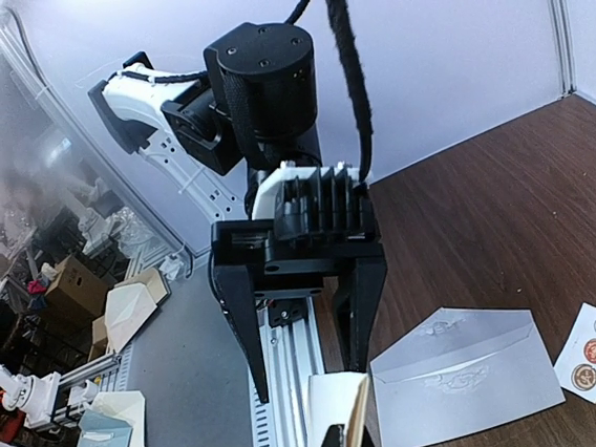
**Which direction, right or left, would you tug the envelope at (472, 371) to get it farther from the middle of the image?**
right

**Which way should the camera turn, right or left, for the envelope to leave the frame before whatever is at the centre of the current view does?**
left

